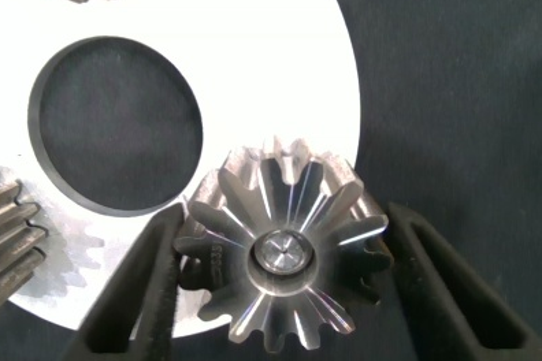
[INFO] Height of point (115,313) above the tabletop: 58 mm.
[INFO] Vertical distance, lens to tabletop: 133 mm.
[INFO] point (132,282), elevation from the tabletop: 49 mm.
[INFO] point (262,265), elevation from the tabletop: 37 mm.
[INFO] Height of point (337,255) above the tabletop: 40 mm.
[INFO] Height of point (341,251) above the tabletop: 40 mm.
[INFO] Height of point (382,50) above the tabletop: 0 mm.
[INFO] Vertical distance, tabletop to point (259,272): 38 mm.
